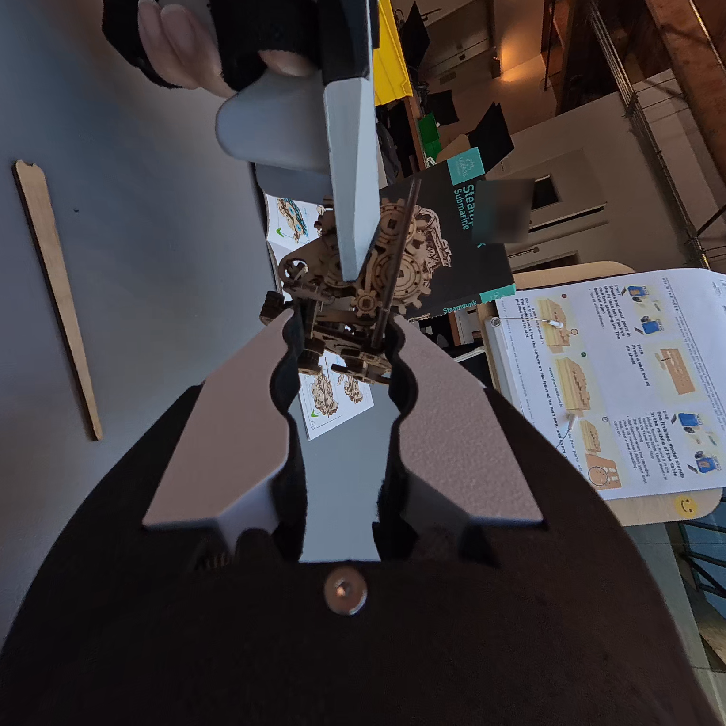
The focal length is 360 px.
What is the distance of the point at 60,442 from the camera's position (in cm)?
11.9

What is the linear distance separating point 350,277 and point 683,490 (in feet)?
1.728

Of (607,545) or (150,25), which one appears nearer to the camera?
(607,545)

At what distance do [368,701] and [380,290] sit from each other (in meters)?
0.114

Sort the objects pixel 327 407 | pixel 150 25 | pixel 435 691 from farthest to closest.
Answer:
pixel 327 407, pixel 150 25, pixel 435 691

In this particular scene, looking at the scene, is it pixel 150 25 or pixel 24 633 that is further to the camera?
pixel 150 25

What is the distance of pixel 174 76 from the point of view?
14.6 cm

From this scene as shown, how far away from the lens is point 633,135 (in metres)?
4.233

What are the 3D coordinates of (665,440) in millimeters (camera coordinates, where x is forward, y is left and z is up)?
(462, -370, -92)

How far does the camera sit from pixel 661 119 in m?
4.092

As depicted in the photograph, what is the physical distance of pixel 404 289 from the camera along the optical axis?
141 millimetres

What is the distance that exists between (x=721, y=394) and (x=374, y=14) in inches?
23.09

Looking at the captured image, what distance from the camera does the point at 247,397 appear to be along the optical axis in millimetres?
89

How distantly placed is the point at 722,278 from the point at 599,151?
5143 mm

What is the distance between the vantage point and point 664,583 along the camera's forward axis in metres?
3.519

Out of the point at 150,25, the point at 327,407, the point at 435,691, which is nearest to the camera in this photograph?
the point at 435,691

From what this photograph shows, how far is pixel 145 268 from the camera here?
161 mm

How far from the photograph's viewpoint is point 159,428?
8.1 centimetres

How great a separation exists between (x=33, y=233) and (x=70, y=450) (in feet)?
0.260

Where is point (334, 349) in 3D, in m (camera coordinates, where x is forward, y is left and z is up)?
(0.149, 0.013, 0.007)

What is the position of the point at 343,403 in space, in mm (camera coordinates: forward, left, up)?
(327, 20, -34)

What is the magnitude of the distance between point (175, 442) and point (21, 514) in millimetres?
76
